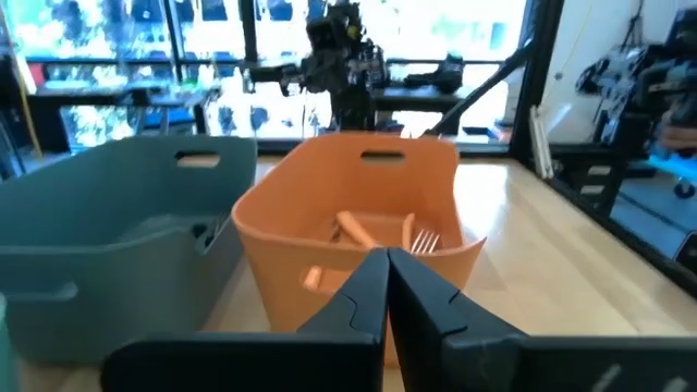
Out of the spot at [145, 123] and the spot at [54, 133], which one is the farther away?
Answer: Of the spot at [145, 123] and the spot at [54, 133], the more distant from the viewpoint is the spot at [145, 123].
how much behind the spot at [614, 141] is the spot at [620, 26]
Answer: Compared with the spot at [614, 141], the spot at [620, 26] is farther from the lens by 2.17 m.
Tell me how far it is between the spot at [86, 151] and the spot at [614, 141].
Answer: The spot at [614, 141] lies at a distance from the spot at [86, 151] of about 0.96 m.
